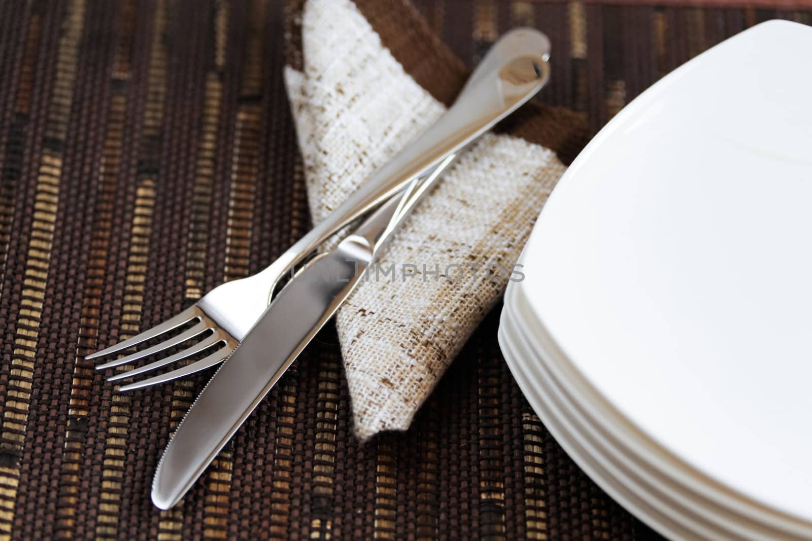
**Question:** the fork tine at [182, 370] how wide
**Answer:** 0.003 m

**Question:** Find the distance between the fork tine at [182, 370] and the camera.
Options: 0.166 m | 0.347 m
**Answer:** 0.347 m

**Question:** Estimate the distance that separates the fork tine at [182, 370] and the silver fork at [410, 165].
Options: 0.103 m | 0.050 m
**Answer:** 0.103 m

